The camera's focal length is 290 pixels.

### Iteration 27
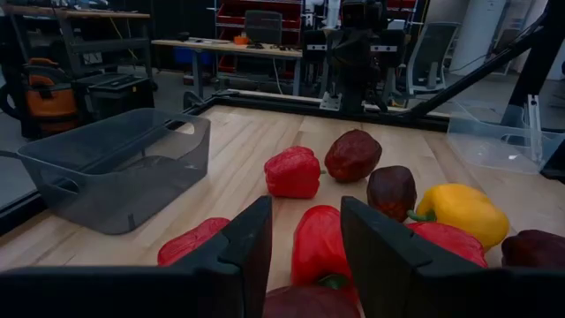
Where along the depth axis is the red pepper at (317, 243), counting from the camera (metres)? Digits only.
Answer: 0.23
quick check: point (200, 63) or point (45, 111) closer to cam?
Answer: point (45, 111)
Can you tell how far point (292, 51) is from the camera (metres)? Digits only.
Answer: 2.93
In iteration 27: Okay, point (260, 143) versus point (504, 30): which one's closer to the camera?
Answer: point (260, 143)

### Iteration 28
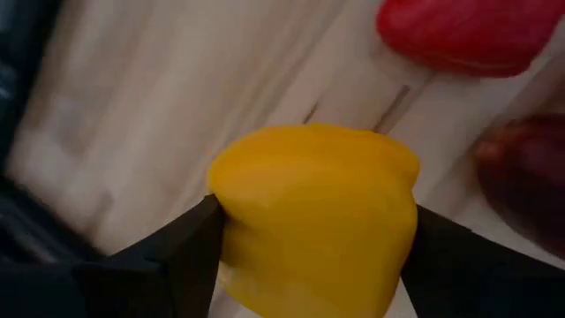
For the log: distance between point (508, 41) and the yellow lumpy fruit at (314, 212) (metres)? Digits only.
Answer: 0.11
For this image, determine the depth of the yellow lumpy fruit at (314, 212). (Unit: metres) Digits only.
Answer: 0.09
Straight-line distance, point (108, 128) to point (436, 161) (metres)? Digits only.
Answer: 0.25
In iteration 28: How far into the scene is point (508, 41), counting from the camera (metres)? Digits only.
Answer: 0.12
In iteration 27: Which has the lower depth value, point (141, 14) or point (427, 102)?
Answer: point (427, 102)

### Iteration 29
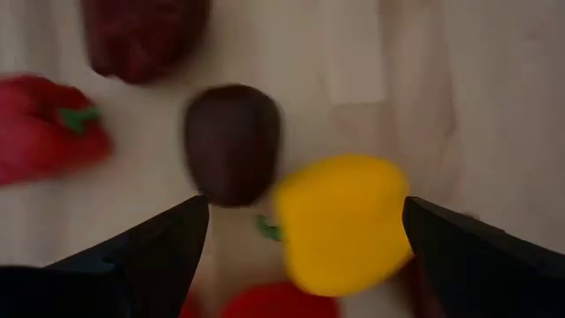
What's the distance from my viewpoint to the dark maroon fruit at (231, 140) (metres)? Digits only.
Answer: 0.17
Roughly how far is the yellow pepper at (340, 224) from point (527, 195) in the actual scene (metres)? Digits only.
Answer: 0.18

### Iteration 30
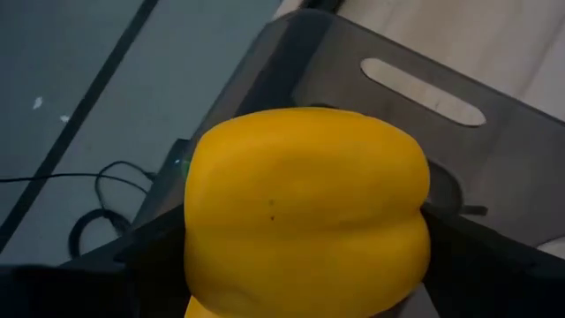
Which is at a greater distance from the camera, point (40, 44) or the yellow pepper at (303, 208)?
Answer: point (40, 44)
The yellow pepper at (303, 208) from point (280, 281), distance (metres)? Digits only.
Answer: 0.02
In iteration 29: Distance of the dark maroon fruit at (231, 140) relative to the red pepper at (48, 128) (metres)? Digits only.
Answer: 0.11
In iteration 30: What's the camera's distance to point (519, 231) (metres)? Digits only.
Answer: 0.18

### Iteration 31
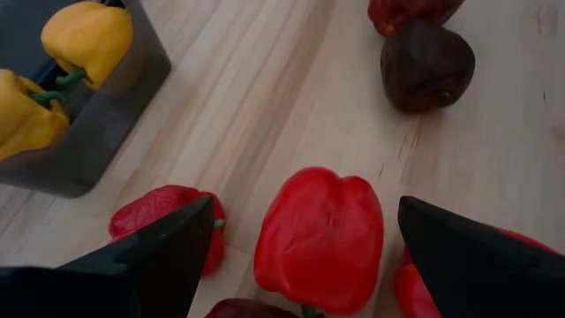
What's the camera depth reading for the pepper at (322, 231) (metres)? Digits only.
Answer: 0.16
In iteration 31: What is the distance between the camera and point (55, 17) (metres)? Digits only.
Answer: 0.26
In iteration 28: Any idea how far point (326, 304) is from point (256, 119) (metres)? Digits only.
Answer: 0.14

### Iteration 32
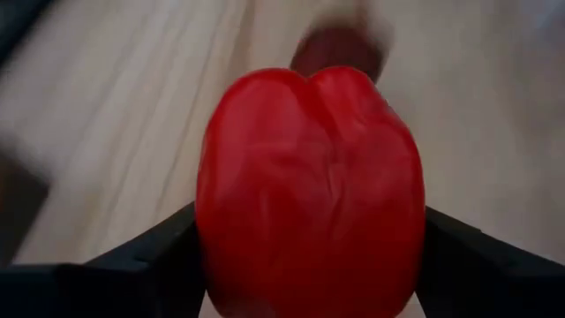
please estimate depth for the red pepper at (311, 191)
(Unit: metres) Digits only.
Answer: 0.07
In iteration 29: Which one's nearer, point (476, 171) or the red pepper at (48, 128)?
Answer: red pepper at (48, 128)
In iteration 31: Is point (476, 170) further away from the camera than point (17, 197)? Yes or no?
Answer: No
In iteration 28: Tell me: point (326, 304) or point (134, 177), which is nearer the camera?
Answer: point (326, 304)
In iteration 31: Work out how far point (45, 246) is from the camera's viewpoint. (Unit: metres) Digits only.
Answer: 0.26
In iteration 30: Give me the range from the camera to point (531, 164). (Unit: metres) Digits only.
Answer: 0.18
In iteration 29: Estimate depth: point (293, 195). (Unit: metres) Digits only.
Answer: 0.16
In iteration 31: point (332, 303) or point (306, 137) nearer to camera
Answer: point (332, 303)
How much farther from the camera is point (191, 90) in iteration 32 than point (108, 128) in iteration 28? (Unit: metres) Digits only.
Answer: 0.06
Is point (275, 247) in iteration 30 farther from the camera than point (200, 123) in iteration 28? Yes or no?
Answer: No
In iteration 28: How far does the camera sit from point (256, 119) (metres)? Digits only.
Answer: 0.21
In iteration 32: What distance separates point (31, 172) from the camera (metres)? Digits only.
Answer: 0.23
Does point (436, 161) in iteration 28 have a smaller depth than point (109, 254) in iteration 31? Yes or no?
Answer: No
